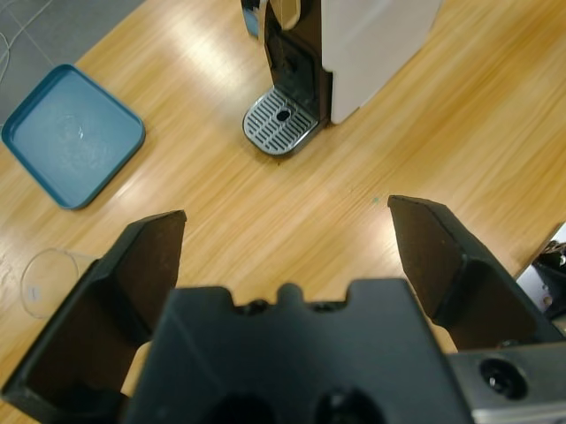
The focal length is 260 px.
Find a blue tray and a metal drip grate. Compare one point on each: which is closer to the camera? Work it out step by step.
Blue tray: at (72, 134), depth ~ 40.3 cm
Metal drip grate: at (278, 124), depth ~ 33.8 cm
Depths: 33.8 < 40.3
Answer: metal drip grate
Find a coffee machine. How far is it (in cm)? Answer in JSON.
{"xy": [334, 50], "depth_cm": 23.1}
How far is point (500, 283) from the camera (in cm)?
6.8
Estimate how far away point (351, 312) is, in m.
0.052
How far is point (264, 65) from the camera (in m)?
0.388
